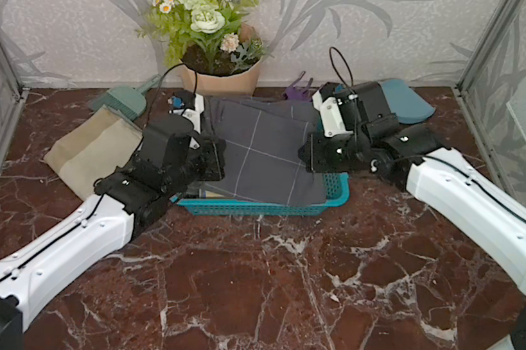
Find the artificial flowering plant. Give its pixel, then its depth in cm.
(198, 22), 91.3 cm
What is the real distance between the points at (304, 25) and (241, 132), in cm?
42.7
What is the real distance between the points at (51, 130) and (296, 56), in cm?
63.9
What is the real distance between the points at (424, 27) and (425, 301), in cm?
64.3
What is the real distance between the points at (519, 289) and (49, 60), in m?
1.10
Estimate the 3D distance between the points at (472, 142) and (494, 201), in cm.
70.5
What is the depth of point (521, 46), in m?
1.06
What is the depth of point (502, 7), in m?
1.08
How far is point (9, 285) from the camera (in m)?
0.46
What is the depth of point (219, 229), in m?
0.97
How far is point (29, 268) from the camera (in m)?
0.47
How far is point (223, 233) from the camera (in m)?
0.97
